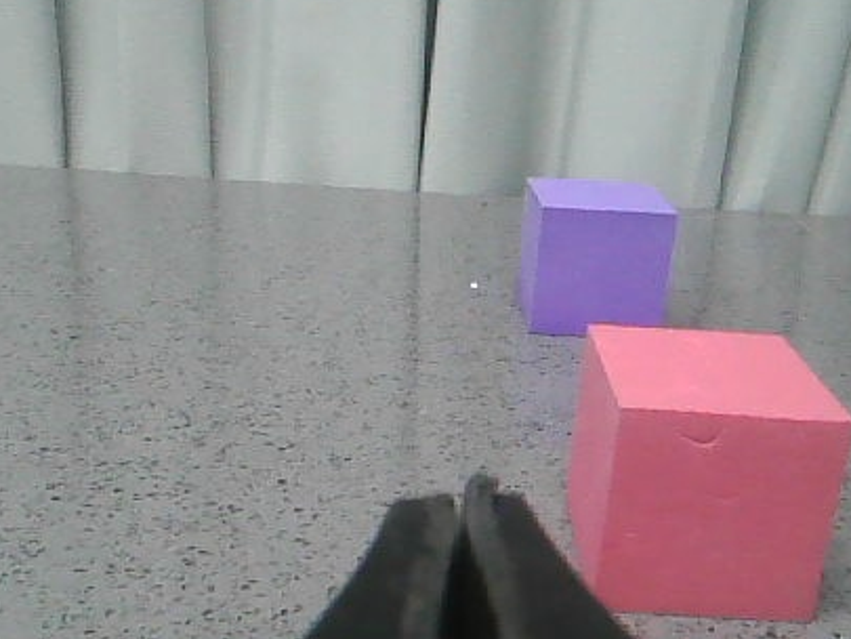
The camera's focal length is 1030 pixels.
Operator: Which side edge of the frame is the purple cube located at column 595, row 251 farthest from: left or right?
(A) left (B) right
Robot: A
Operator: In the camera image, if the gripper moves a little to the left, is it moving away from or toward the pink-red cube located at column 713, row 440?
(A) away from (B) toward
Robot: A
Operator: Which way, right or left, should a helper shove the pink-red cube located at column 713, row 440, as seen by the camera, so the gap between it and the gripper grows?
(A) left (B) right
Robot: B
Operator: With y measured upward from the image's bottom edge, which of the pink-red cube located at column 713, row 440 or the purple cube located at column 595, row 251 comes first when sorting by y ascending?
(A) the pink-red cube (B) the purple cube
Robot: A
